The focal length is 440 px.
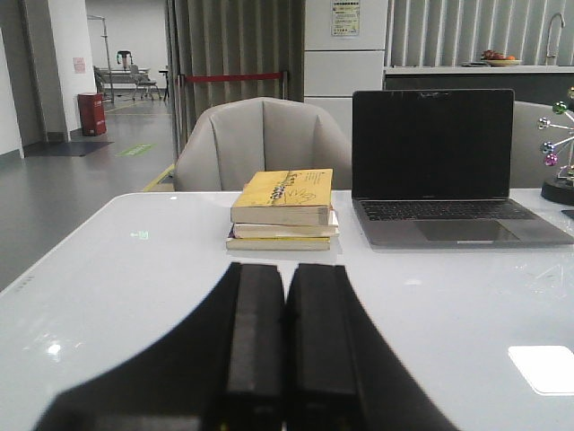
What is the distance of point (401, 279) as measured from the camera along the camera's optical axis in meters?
0.563

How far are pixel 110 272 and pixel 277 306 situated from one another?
1.813ft

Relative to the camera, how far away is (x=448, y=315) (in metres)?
0.484

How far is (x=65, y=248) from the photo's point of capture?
2.217 ft

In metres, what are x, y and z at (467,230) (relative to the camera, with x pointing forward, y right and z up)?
(0.698, 0.284, -0.055)

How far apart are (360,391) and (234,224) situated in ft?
1.960

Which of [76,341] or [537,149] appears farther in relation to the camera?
[537,149]

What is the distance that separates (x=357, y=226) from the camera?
73.7 cm

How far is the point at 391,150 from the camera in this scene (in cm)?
83.9

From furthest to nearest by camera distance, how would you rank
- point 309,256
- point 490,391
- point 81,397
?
point 309,256
point 490,391
point 81,397

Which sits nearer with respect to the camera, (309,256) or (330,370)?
(330,370)

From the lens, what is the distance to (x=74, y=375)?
1.312 feet

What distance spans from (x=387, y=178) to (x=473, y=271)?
30.3 cm

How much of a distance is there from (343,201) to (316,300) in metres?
0.778

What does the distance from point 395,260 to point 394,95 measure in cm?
34.9

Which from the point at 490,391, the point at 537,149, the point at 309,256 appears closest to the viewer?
the point at 490,391

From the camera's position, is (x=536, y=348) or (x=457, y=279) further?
(x=457, y=279)

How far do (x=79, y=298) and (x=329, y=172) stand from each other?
18.09 inches

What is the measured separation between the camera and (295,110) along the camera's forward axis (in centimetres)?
122.4

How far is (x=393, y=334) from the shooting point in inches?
17.86

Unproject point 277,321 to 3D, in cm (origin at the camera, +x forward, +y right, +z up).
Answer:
(9.3, -0.2, -2.6)

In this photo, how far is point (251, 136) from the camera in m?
1.226

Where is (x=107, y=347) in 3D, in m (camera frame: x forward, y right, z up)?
(0.440, -0.179, -0.150)
